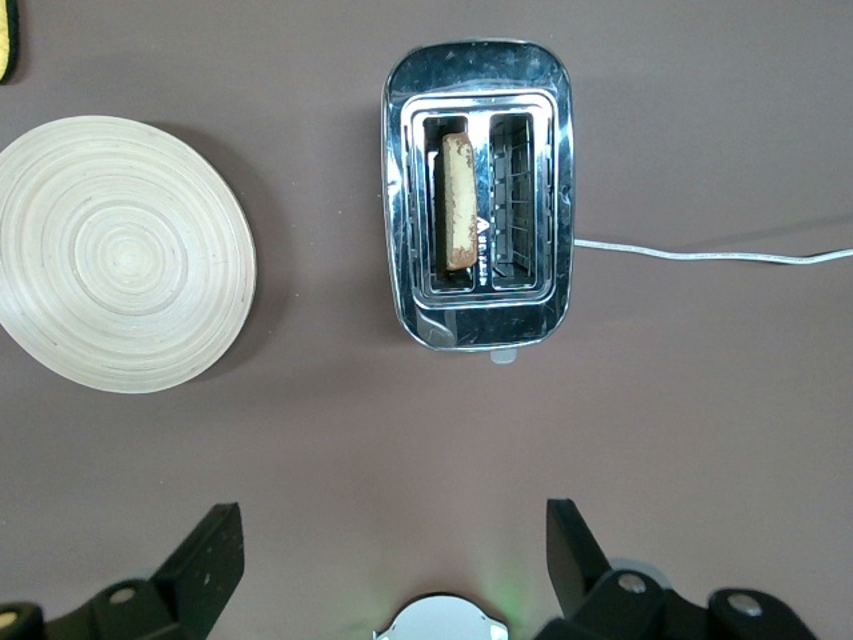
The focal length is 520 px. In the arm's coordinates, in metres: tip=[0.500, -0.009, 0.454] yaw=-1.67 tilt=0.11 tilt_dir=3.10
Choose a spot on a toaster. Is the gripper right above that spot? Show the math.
Toaster: at (480, 192)
Spot straight below the gripper: (411, 319)
Gap right in the image: about 0.057 m
Gap up in the image: about 0.104 m
Image right, in the arm's axes = (cos(yaw), sin(yaw)) = (cos(-1.67), sin(-1.67)) = (-0.099, -0.995)
Image up, in the arm's axes = (-sin(yaw), cos(yaw)) = (0.995, -0.099)
Move = gap right * image right + gap up * image up = 0.057 * (-0.099, -0.995) + 0.104 * (0.995, -0.099) = (0.098, -0.067) m
Goal = tip + move = (0.500, -0.009) + (0.098, -0.067) = (0.598, -0.076) m
Distance to move = sqrt(0.098^2 + (-0.067)^2) = 0.119 m
Lined up (within 0.02 m)? 0.119 >= 0.02, so no
